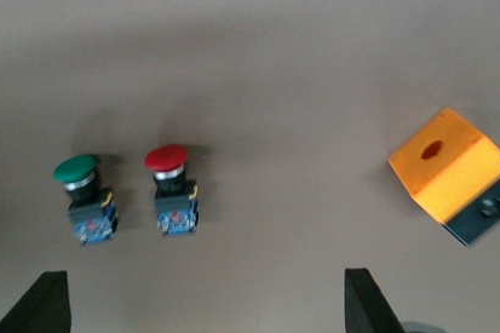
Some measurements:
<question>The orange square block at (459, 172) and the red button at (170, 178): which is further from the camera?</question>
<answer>The red button.</answer>
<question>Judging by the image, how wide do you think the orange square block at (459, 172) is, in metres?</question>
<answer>0.095m.</answer>
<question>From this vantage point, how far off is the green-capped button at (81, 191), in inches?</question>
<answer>16.7in.</answer>
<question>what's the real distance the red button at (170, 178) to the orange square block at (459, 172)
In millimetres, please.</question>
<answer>236mm.</answer>
